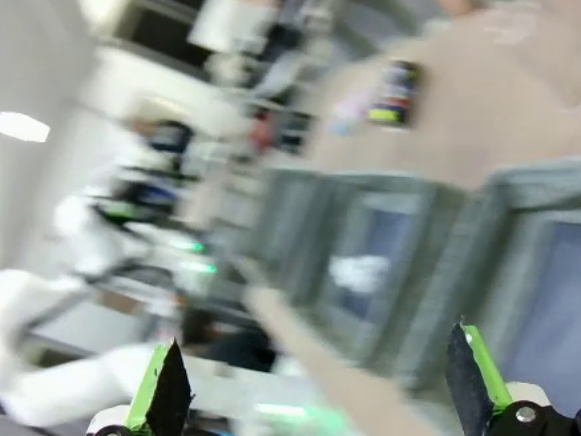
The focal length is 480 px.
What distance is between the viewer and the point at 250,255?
3.541 feet

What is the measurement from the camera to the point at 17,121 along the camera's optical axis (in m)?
3.78

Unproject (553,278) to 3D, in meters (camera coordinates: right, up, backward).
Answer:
(0.222, -0.051, -0.368)

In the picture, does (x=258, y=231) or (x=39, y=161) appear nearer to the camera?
(x=258, y=231)

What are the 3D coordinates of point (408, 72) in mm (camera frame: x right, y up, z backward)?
(185, 229, -726)

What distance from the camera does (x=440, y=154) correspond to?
2.025ft

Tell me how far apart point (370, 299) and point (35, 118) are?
456.2 centimetres

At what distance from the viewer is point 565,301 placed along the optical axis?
13.66 inches

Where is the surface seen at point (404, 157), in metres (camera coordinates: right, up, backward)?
(0.169, 0.090, -0.705)

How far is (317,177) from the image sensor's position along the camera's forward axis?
81.8 centimetres

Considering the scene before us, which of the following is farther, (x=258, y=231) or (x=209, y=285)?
(x=209, y=285)

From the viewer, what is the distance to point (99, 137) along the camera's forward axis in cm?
534.1

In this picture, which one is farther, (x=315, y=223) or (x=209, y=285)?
(x=209, y=285)

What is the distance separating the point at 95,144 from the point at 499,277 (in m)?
5.57

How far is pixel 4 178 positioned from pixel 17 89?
876 mm

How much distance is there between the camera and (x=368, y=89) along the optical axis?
2.846 ft

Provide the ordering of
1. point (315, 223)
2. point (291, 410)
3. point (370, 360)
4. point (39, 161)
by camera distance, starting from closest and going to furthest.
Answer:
point (370, 360), point (315, 223), point (291, 410), point (39, 161)

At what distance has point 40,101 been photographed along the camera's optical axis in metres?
4.23

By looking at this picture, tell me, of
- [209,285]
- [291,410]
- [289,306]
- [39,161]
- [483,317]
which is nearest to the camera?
[483,317]

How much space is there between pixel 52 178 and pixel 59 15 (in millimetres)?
2063

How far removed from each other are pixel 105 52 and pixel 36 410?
5205 mm

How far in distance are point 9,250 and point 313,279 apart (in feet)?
16.22

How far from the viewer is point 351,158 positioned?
2.936ft
